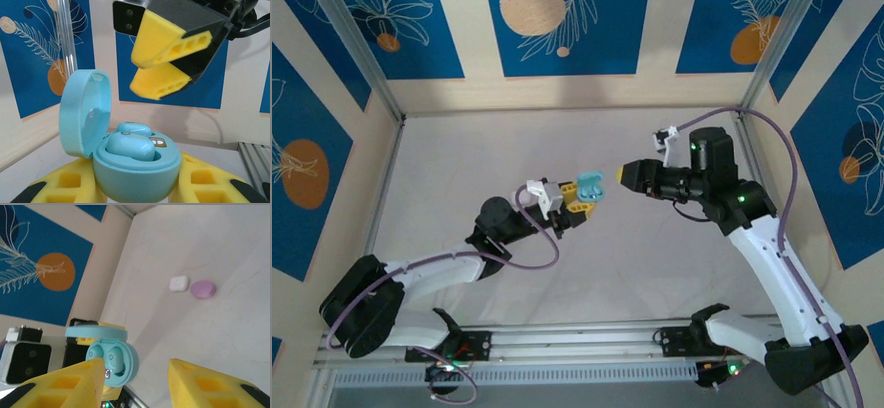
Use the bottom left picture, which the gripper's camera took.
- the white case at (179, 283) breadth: 54mm.
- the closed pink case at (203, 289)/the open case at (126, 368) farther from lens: The closed pink case.
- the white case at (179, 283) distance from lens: 471mm.
